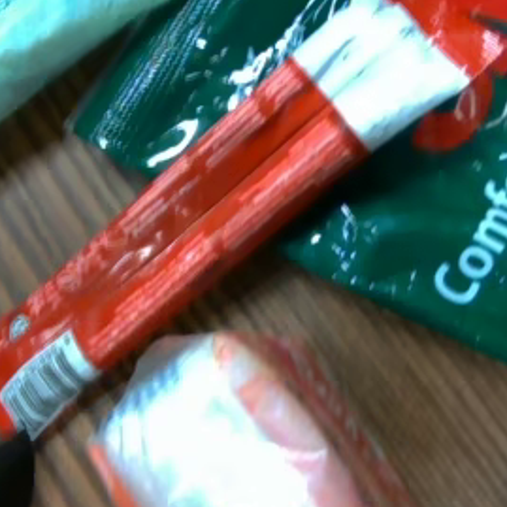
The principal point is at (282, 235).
Question: Where is the small red-silver packet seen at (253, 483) located with respect to the camera? Answer as x, y, z in centimetres, with axes x right, y up, z backward.
Answer: [-0.4, -3.1, -7.7]

Question: Where in 3D space is the green pouch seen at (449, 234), relative to the camera? Use the camera axes x right, y up, z backward and give the answer in centimetres.
Answer: [3.7, 0.0, -13.5]

Question: Camera-frame coordinates of the barcode (x right, y up, z backward), in centimetres?
Answer: [-5.8, -3.7, -14.9]

